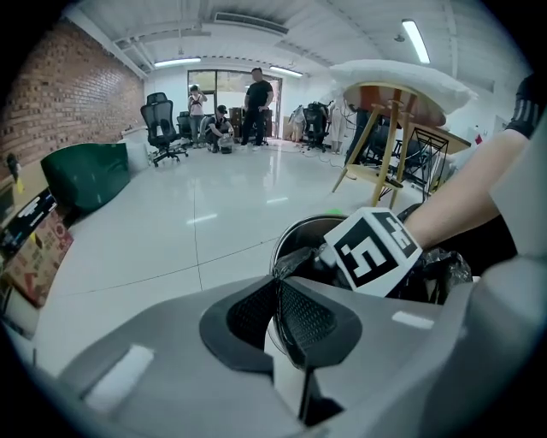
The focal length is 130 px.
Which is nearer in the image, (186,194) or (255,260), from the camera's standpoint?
(255,260)

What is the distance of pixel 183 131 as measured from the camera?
2952mm

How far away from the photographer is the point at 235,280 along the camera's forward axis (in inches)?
16.36

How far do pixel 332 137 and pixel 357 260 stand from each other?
3793mm

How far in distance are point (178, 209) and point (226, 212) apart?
1.153ft

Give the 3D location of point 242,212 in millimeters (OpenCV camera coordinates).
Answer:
(-194, -15, 741)

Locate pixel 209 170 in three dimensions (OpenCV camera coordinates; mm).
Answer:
(-765, -519, 1369)

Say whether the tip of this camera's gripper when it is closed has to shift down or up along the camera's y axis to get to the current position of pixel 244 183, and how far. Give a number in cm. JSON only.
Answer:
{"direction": "up", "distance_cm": 32.9}

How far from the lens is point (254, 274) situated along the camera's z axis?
439 mm

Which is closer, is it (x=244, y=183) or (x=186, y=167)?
(x=244, y=183)

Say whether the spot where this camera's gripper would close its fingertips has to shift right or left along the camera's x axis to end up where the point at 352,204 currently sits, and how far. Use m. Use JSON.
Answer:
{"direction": "right", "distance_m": 0.588}

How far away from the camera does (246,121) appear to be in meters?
2.307

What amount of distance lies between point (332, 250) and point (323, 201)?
83.5 centimetres

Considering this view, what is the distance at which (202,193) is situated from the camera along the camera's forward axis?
0.907 m

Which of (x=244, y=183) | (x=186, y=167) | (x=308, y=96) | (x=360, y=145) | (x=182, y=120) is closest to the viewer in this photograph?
(x=360, y=145)

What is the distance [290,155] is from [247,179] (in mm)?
1439

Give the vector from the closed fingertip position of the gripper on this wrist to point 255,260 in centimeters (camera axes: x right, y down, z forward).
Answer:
(-8.5, 12.6, 38.1)

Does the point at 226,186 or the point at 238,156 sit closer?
the point at 226,186

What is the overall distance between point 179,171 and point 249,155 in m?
1.175

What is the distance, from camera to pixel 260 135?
2.544 m

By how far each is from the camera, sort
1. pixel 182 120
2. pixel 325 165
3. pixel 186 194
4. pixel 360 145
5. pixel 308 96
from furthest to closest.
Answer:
1. pixel 308 96
2. pixel 182 120
3. pixel 325 165
4. pixel 186 194
5. pixel 360 145

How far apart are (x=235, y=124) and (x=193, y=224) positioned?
145.21 inches

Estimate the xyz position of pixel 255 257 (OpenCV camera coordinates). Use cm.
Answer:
(-7.8, 17.2, 50.0)

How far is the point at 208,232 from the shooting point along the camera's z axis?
0.592 m

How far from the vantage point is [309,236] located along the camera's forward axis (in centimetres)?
20.7

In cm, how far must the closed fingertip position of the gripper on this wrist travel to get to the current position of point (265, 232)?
51.7

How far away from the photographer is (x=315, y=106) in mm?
2489
